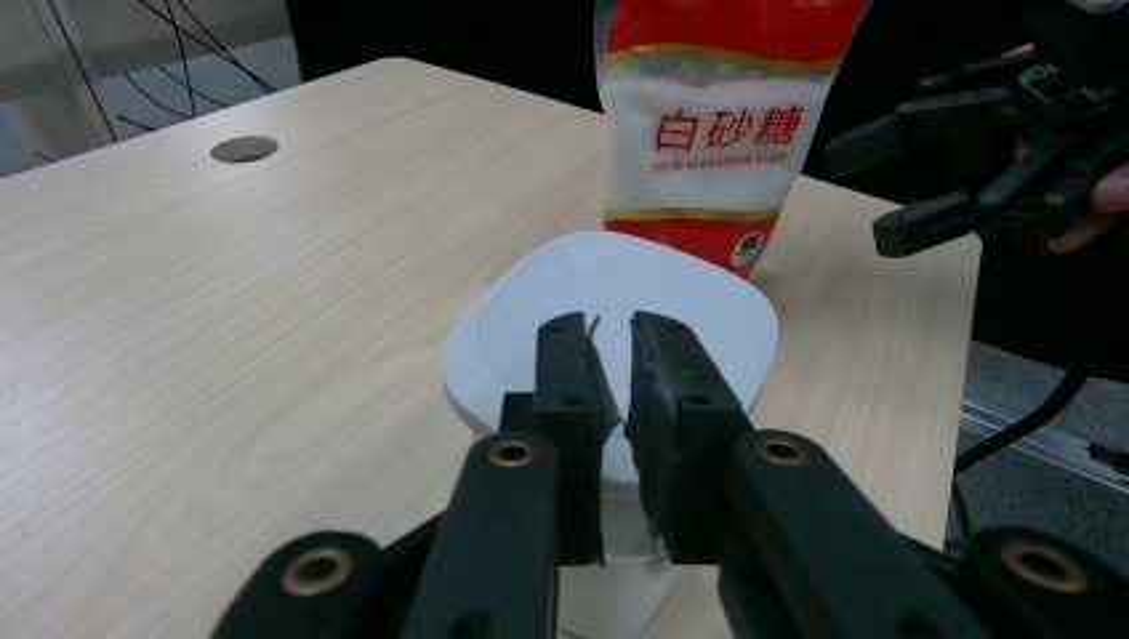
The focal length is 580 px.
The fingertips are 13.5 cm off the work surface.
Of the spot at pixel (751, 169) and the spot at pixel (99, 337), the spot at pixel (751, 169) is higher.
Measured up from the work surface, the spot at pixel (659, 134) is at 10.7 cm.
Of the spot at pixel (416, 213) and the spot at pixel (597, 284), the spot at pixel (597, 284) is higher.
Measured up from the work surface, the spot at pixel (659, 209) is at 7.0 cm.
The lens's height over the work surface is 21.5 cm.
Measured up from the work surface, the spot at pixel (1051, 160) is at 11.4 cm.
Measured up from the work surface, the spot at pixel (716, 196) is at 7.5 cm.
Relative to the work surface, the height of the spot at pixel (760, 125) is 11.0 cm.
